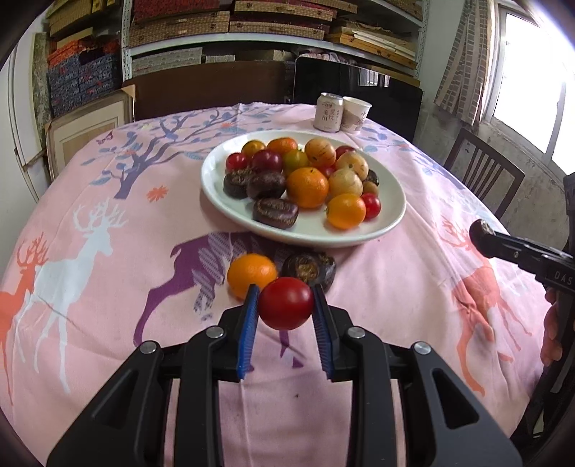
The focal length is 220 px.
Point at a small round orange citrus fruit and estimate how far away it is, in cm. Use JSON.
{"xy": [252, 268], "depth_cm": 15.6}
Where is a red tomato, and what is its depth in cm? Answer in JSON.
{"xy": [286, 300], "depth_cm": 10.4}
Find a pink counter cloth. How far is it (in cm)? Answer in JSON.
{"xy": [136, 242], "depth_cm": 19.4}
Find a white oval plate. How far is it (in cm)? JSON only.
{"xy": [316, 224], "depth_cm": 22.8}
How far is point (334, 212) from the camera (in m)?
0.210
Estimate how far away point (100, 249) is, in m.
0.177
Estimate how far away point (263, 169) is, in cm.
25.4
